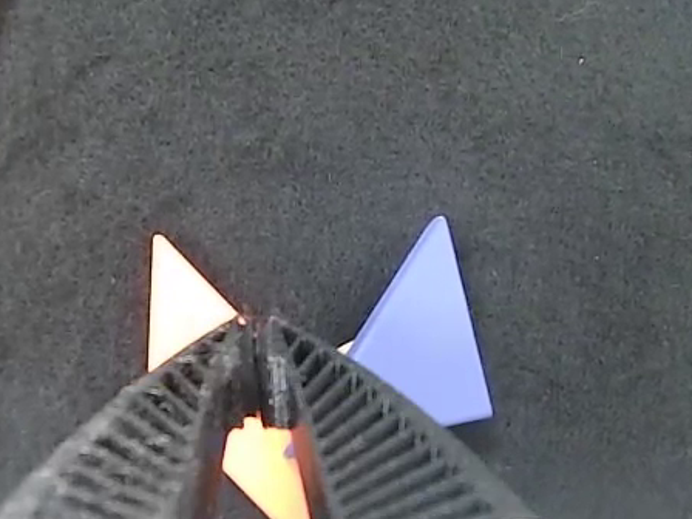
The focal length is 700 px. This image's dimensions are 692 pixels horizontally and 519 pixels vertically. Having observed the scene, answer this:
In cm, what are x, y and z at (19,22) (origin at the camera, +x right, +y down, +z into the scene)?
(-8.1, -5.9, 17.1)

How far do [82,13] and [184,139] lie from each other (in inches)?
1.66

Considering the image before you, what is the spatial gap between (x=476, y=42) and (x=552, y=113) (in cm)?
2.9

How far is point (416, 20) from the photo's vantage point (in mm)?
198

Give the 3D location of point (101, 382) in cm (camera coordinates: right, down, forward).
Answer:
(-5.5, 2.8, 15.5)

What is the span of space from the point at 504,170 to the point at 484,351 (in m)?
0.050

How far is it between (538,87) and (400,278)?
79 mm

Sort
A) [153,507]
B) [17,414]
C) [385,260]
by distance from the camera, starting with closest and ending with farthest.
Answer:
[153,507] → [17,414] → [385,260]

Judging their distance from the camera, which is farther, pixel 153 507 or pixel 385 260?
pixel 385 260

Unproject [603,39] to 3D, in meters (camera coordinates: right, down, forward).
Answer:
(0.076, -0.065, 0.212)

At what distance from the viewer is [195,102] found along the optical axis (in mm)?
177

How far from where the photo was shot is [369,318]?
16.1 cm

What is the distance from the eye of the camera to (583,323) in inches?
7.39

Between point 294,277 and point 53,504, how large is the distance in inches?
3.69

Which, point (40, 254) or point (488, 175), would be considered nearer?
point (40, 254)

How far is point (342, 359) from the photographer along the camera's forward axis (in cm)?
11.7

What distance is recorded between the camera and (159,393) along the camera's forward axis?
0.350 ft

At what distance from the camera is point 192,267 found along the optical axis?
161 millimetres

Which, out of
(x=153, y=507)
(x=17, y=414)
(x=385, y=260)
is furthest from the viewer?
(x=385, y=260)

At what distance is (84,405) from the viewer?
0.153 meters

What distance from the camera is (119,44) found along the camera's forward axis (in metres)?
0.176

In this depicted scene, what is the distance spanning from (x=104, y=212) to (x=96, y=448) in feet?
0.274
